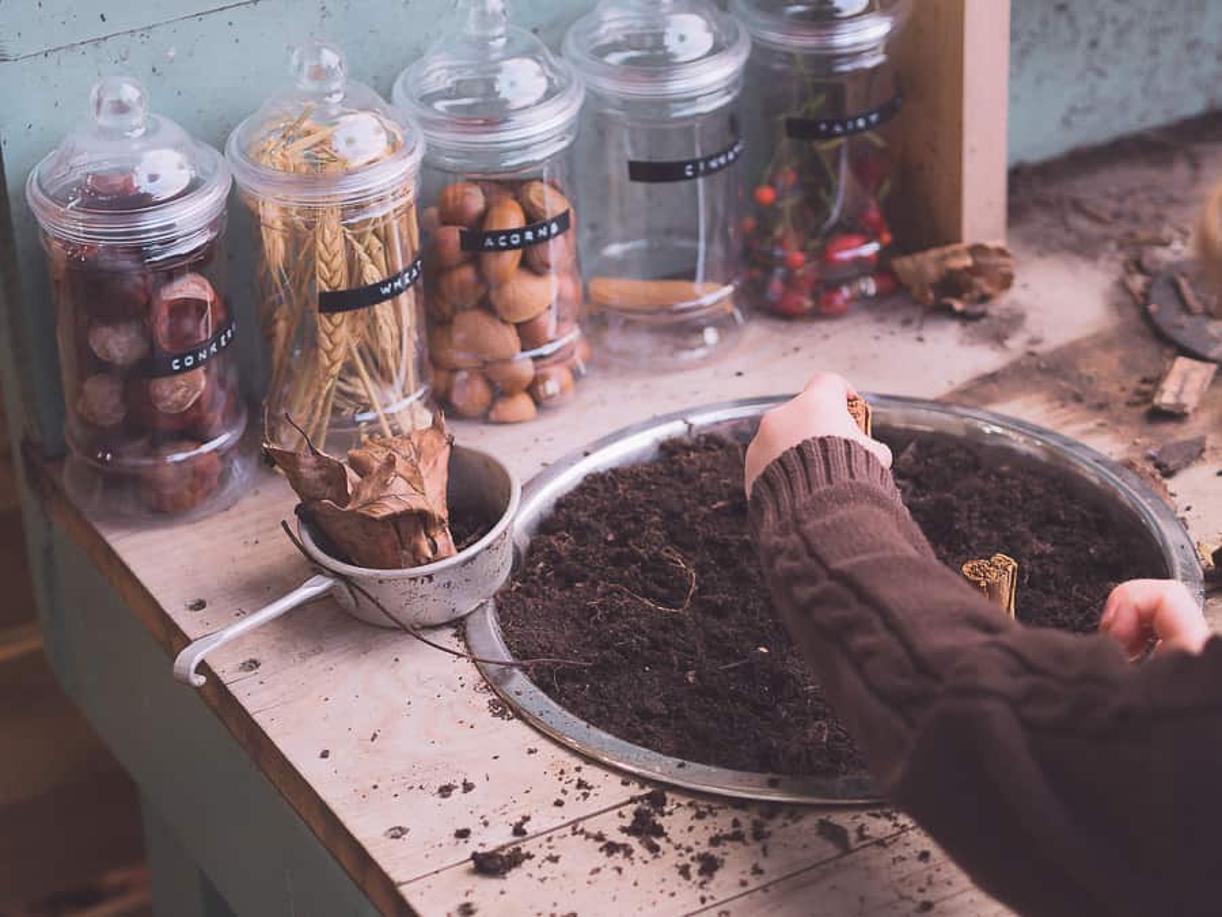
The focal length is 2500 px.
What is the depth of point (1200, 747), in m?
1.068
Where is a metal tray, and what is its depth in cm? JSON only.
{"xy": [743, 428], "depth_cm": 153.6}
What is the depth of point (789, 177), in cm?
164.8
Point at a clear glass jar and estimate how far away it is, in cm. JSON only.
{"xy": [140, 310], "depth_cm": 141.2}
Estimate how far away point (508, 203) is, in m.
1.498
